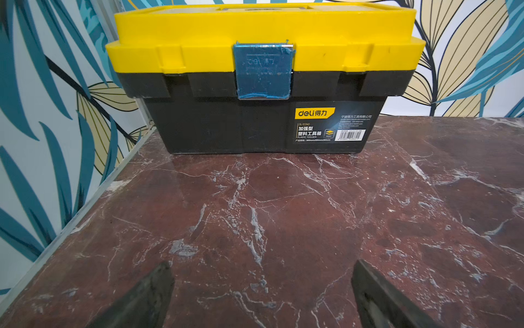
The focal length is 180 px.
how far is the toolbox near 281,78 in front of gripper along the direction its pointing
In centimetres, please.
16.9
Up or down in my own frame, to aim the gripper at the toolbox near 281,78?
up
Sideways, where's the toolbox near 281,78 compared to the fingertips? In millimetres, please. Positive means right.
+24
